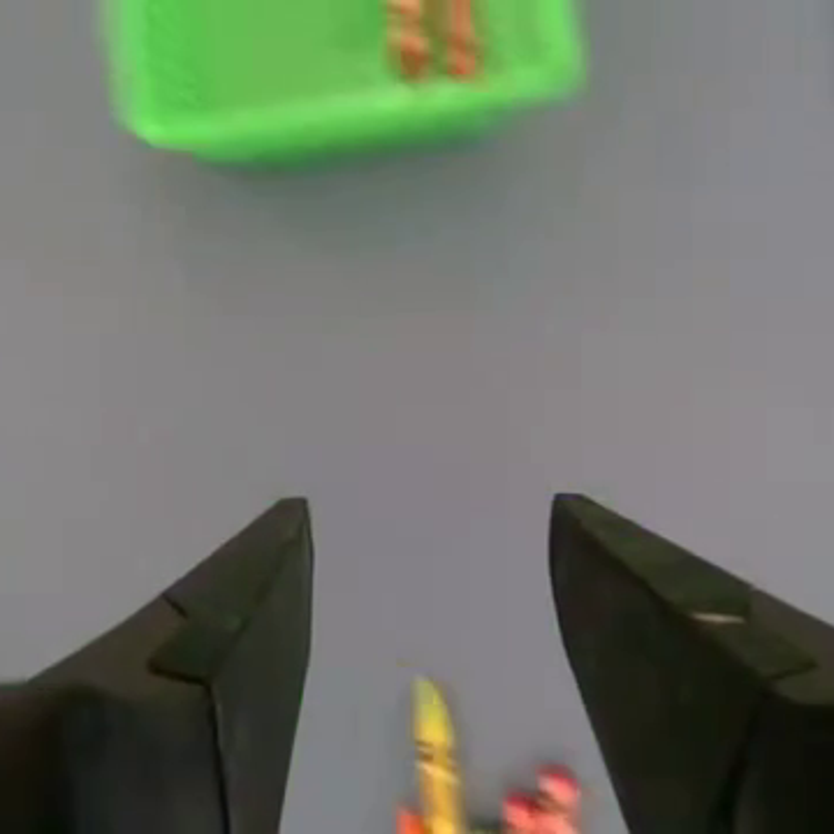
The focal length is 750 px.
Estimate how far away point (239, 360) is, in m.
0.236
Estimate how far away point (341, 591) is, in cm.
23.2
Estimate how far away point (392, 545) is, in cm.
23.3
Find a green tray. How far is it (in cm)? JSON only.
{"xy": [253, 79], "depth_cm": 23.7}
